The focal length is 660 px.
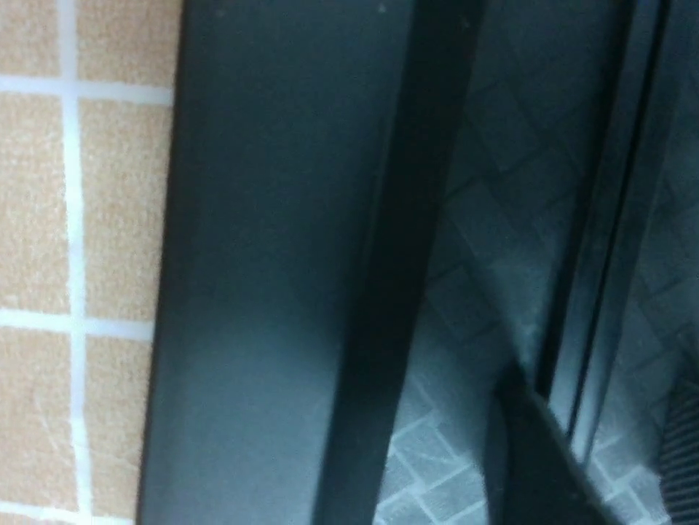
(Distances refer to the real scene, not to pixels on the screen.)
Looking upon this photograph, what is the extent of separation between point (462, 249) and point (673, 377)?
44mm

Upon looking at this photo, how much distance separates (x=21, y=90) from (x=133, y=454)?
0.206 feet

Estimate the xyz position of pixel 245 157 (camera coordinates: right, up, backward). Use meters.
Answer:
(-0.011, 0.011, -0.069)

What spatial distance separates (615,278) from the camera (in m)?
0.105

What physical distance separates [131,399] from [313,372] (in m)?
0.050

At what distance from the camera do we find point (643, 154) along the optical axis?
3.92 inches

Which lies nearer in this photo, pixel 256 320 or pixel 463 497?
pixel 256 320

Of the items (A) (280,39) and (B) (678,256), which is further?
(B) (678,256)

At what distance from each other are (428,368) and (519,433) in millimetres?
19

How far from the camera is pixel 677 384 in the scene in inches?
4.42

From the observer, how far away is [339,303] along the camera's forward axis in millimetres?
74

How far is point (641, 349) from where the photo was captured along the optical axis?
4.35 inches

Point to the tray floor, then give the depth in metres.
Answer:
[478, 219], 0.102 metres

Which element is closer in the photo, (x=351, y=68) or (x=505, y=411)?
(x=351, y=68)

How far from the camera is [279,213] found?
7.1 cm

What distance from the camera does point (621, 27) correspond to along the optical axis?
0.095 metres

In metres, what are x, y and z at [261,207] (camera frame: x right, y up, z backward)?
(-0.010, 0.006, -0.071)

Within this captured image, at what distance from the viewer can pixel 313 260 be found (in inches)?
2.87
